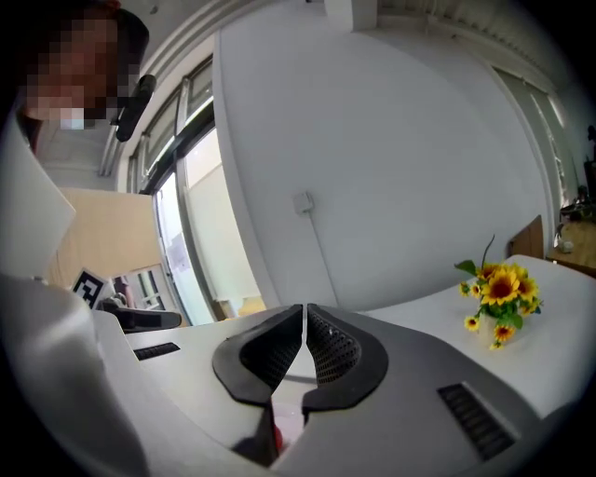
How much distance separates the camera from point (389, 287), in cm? I'd estimate 54.8 cm.
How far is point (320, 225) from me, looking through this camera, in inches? I'd estimate 23.8 in.
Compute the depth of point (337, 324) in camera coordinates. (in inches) About 2.9 in from the camera.
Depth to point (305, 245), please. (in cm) Depth: 62.9 cm.
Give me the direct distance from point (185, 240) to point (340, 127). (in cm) Roughly 163.1 cm in a straight line.
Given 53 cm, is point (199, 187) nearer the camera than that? no
